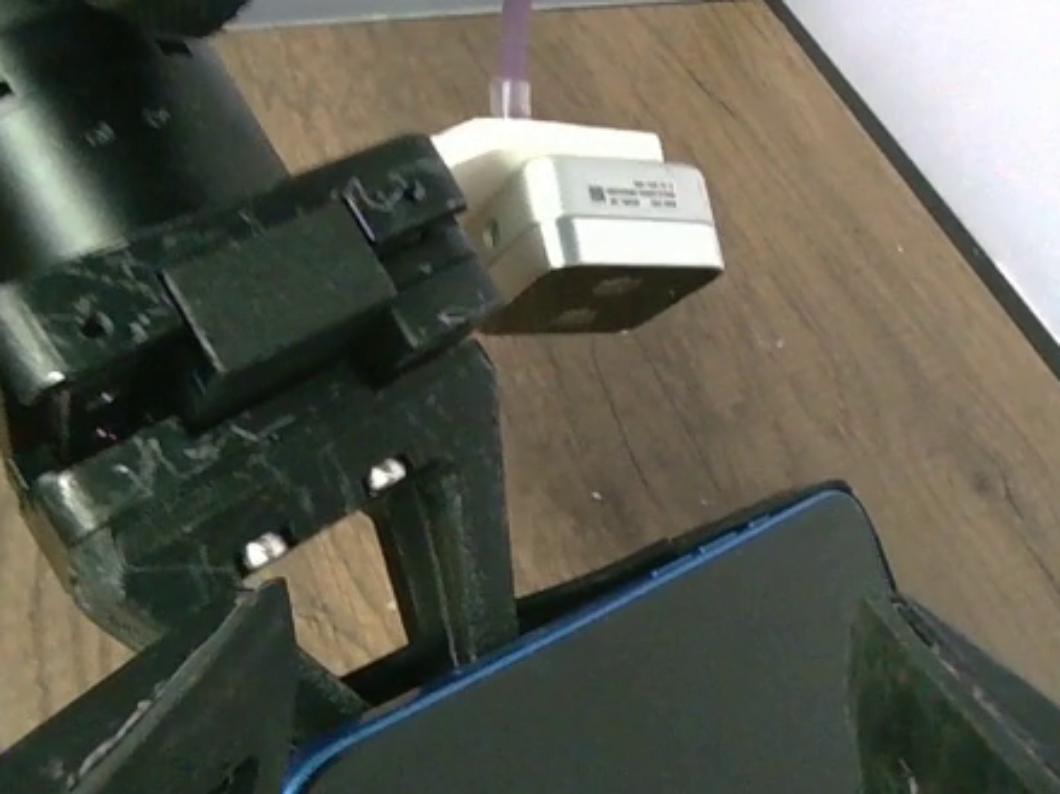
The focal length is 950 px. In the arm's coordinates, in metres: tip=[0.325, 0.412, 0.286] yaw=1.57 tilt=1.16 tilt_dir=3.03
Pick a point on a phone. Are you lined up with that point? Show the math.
Phone: at (653, 746)
Going straight down, the gripper lands at: (483, 787)
Error right in the picture ≈ 0.030 m
Error up in the picture ≈ 0.011 m
Picture right, in the arm's axes = (cos(yaw), sin(yaw)) = (cos(1.57), sin(1.57)) = (0.001, 1.000)
Picture up, in the arm's axes = (-sin(yaw), cos(yaw)) = (-1.000, 0.001)
Move = error right * picture right + error up * picture up = 0.030 * (0.001, 1.000) + 0.011 * (-1.000, 0.001) = (-0.011, 0.030) m
Target = tip + move = (0.325, 0.412) + (-0.011, 0.030) = (0.314, 0.442) m
Length of the move = sqrt((-0.011)^2 + 0.030^2) = 0.032 m
Lined up (within 0.02 m)? 0.032 >= 0.02, so no
